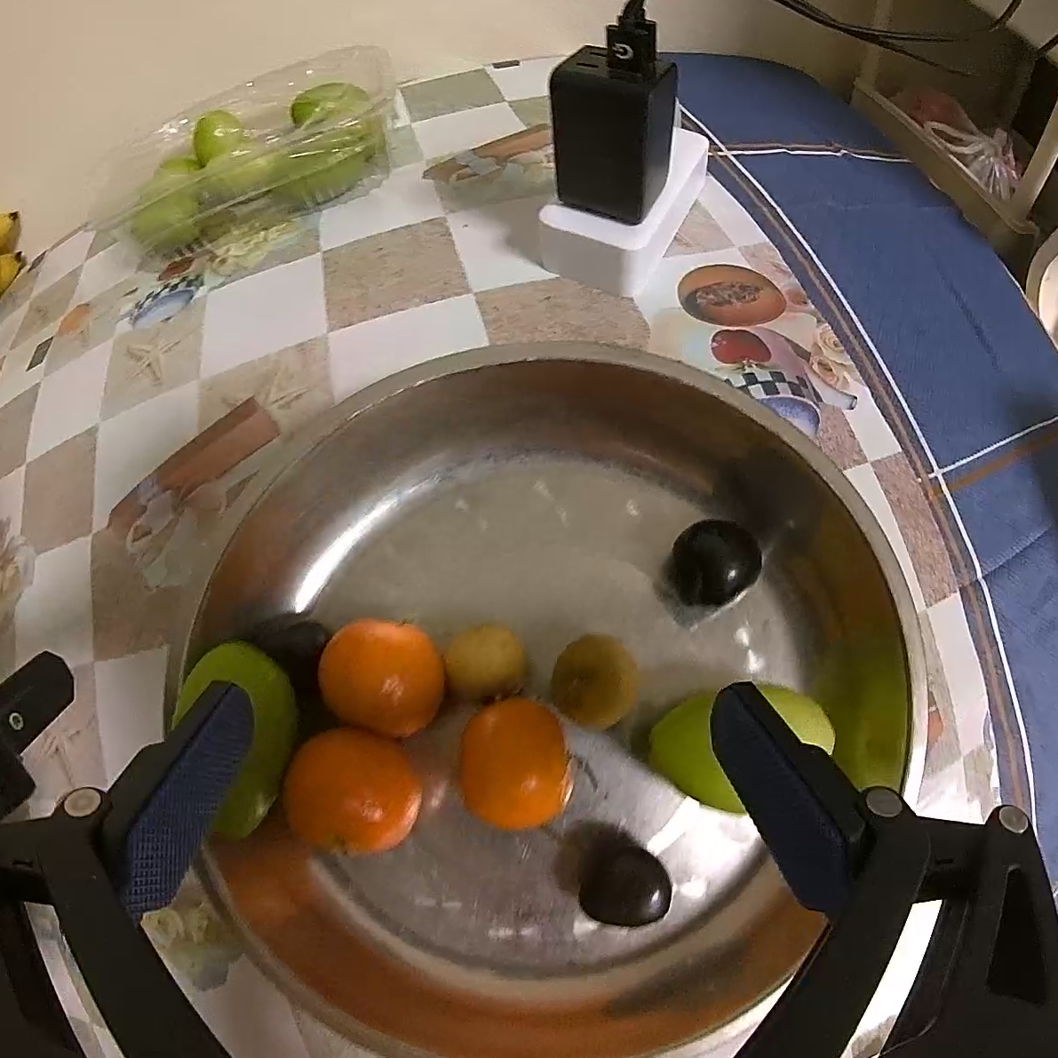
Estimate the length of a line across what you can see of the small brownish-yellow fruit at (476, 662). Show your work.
Real span: about 2.2 cm
Endpoints: (445, 667), (525, 656)
Span in pixels = sqrt((525 - 445)^2 + (667 - 656)^2) = 81 px
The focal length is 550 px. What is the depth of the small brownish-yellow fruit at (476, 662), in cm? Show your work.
Depth = focal length * real span / span in pixels = 550 * 2.2 / 81 = 14.9 cm
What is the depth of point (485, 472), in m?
0.185
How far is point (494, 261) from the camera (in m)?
0.224
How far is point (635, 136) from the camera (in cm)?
14.4
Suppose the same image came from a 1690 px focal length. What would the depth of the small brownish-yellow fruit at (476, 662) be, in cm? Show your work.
Depth = focal length * real span / span in pixels = 1690 * 2.2 / 81 = 45.9 cm
